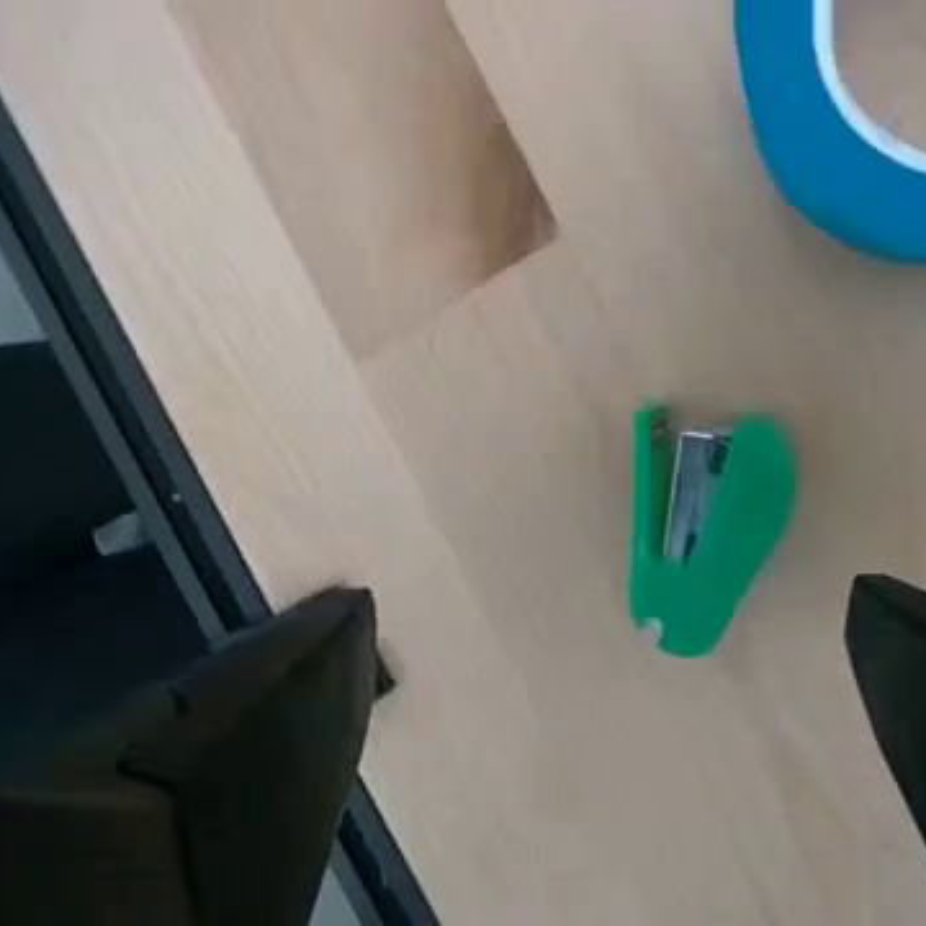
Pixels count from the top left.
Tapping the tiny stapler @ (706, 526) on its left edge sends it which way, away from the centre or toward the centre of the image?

away from the centre

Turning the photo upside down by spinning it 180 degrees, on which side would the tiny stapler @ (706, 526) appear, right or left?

left

